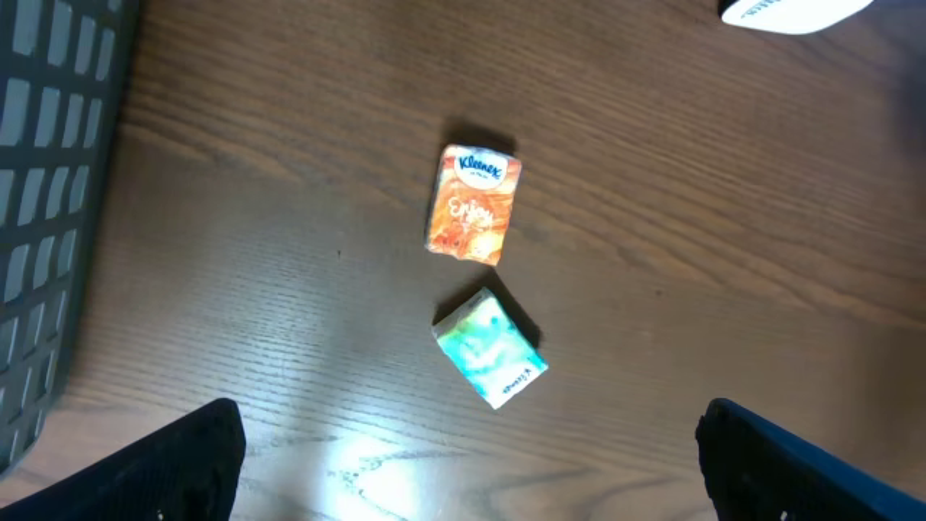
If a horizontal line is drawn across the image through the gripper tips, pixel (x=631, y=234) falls above it.
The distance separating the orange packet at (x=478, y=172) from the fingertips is 23 centimetres.
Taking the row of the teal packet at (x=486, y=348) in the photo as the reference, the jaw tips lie below it.
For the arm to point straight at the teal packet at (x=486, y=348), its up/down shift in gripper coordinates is 13 centimetres down.
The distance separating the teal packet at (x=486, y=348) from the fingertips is 24 centimetres.
